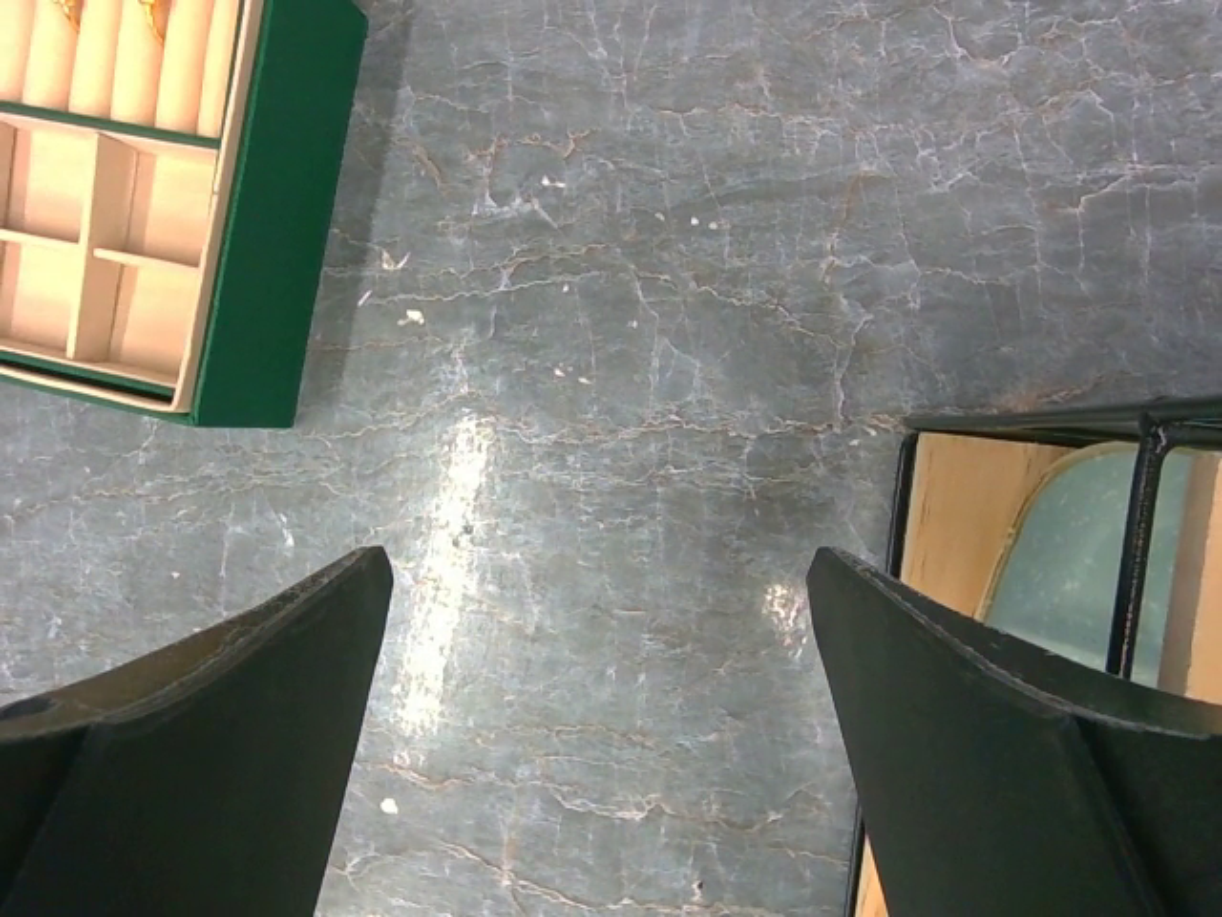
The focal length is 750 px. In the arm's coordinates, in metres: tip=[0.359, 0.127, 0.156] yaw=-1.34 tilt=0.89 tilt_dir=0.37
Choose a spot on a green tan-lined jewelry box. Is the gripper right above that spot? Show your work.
Green tan-lined jewelry box: pixel (163, 249)
Going straight down, the gripper lands at: (663, 519)
Offset right in the image ≈ -0.181 m
Offset up in the image ≈ 0.102 m
Image right, in the arm's axes = (cos(yaw), sin(yaw)) = (cos(-1.34), sin(-1.34)) = (0.229, -0.973)
Image up, in the arm's axes = (-sin(yaw), cos(yaw)) = (0.973, 0.229)
Move = offset right * image right + offset up * image up = -0.181 * (0.229, -0.973) + 0.102 * (0.973, 0.229) = (0.058, 0.199) m
New position = tip + move = (0.359, 0.127) + (0.058, 0.199) = (0.417, 0.326) m
Length of the move = sqrt(0.058^2 + 0.199^2) = 0.207 m
Lined up (within 0.02 m)? 0.207 >= 0.02, so no
